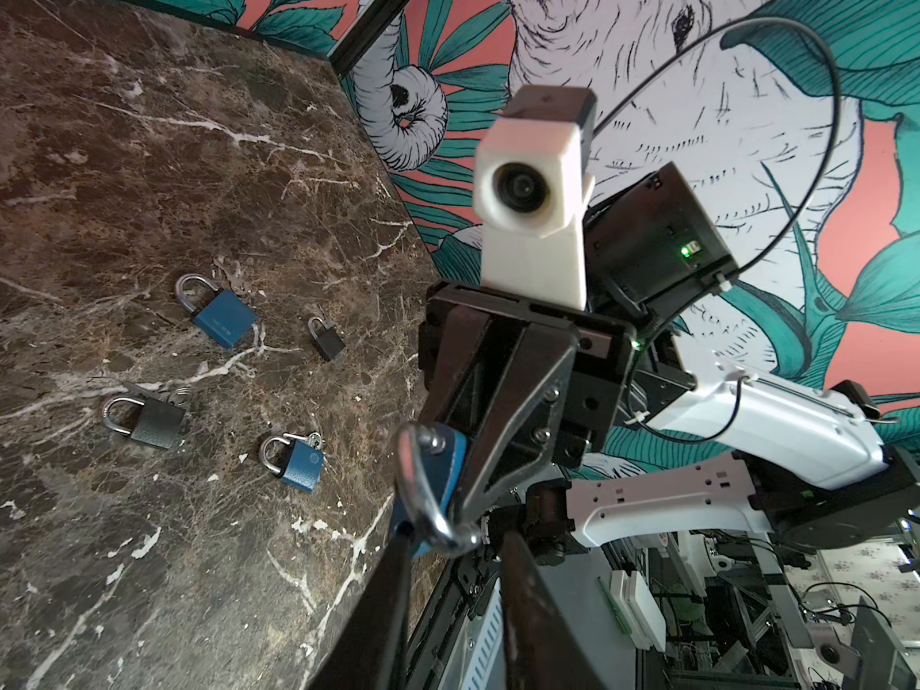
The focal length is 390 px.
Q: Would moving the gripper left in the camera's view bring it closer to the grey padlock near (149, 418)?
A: yes
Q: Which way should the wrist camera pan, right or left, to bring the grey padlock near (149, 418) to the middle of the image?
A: left
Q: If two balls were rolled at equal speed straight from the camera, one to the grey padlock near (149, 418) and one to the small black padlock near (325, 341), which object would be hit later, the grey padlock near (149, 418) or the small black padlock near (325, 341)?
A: the small black padlock
